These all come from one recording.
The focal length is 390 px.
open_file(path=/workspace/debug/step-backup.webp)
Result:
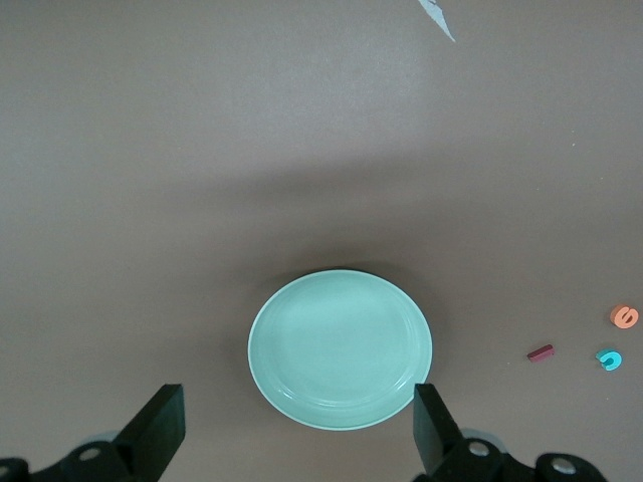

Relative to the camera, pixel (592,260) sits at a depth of 41.2 centimeters.
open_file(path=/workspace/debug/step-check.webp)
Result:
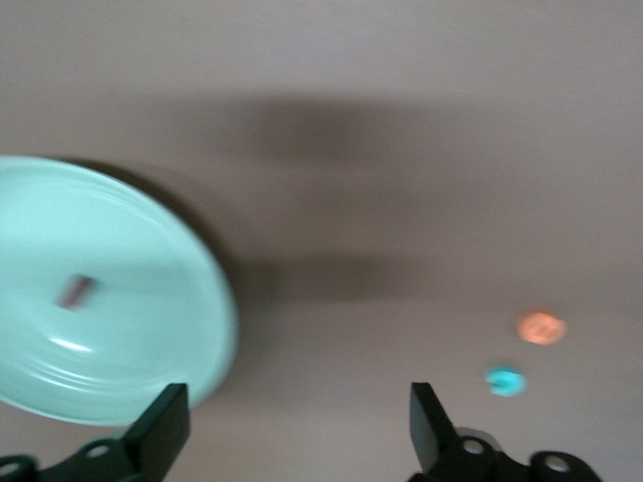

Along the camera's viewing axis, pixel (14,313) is 26.5 centimeters out.
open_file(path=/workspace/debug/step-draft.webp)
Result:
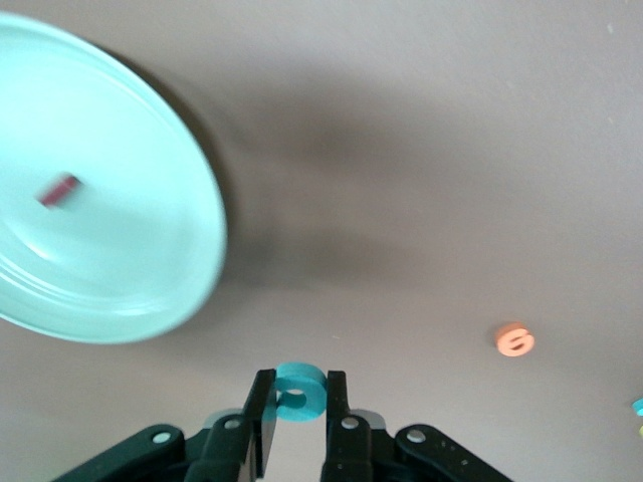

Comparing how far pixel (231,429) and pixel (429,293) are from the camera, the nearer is pixel (231,429).
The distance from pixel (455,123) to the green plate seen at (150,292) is 22.2 centimeters.
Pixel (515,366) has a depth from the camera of 30.6 centimeters.
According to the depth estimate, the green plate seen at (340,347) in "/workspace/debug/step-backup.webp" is 43.7 centimeters from the camera.
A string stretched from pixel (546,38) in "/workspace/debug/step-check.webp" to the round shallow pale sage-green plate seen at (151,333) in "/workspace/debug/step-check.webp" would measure 30.4 centimeters.
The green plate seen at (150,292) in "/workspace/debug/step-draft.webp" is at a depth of 26.4 centimeters.
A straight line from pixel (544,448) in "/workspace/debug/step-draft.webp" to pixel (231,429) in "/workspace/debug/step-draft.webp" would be 35.8 centimeters long.
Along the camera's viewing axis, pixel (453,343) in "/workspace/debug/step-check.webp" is 29.1 centimeters out.
